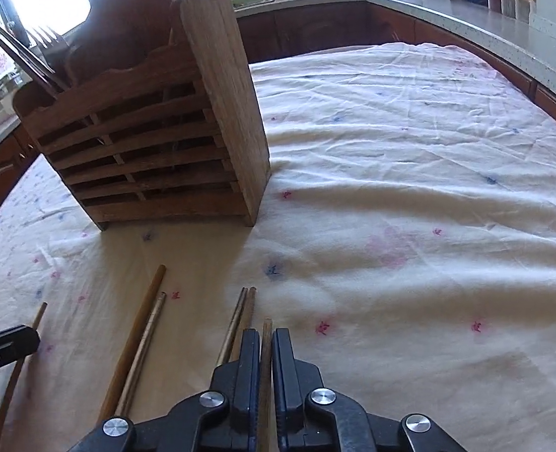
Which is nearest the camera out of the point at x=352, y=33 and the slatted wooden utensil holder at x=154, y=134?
The slatted wooden utensil holder at x=154, y=134.

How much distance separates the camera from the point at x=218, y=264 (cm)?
17.6 centimeters.

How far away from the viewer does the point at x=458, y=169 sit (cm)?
19.4 centimeters.

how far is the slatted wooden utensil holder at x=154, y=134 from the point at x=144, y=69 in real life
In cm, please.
3.9 centimeters.

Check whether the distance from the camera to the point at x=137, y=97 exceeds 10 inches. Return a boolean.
False

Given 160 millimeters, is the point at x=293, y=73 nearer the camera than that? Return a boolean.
False

